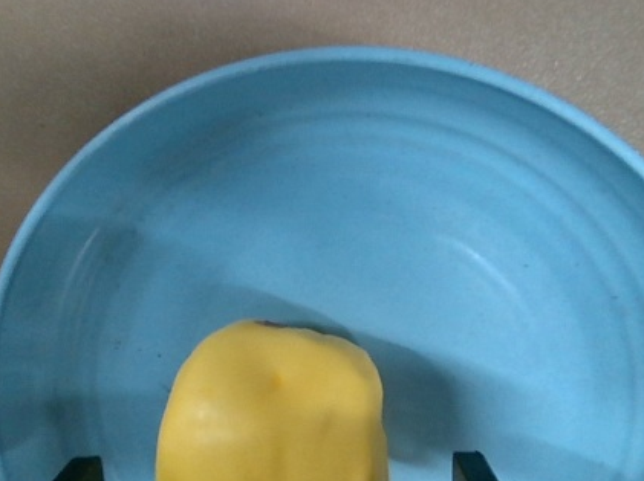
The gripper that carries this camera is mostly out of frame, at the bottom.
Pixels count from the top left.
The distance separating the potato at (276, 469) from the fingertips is 0.036 metres.
